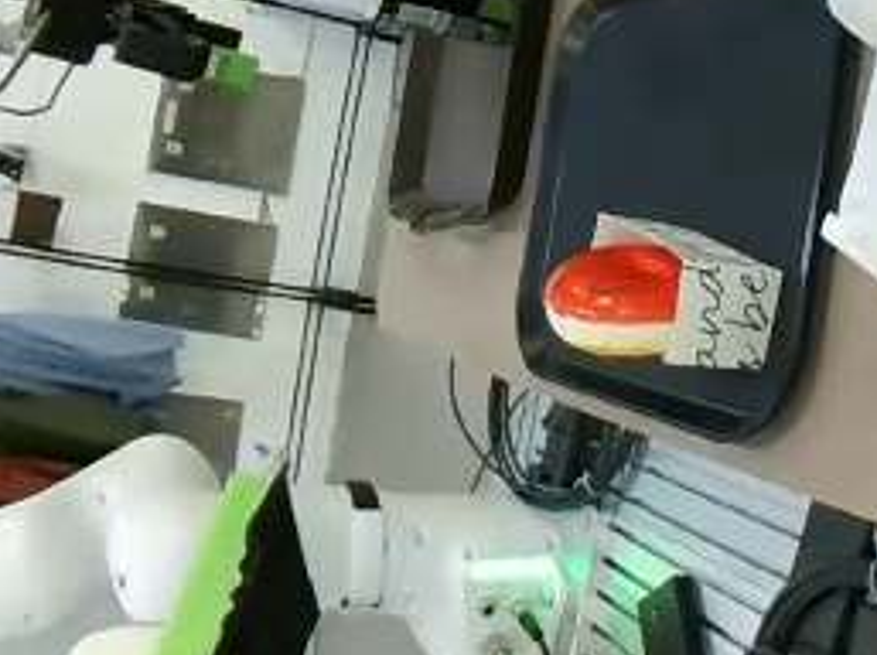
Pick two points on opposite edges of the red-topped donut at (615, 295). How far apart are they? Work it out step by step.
True size ≈ 5.6 cm
Opposite edges: (612, 247), (612, 356)
Size in pixels = 356 − 247 = 109 px
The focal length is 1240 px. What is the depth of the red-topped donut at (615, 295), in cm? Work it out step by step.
Distance = focal length × true size / size in pixels = 1240 × 5.6 / 109 = 63.7 cm
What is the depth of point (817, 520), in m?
0.749
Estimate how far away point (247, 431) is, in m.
4.177
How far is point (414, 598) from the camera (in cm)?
106.2
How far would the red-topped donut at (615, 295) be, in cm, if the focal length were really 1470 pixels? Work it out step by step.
Distance = focal length × true size / size in pixels = 1470 × 5.6 / 109 = 75.5 cm
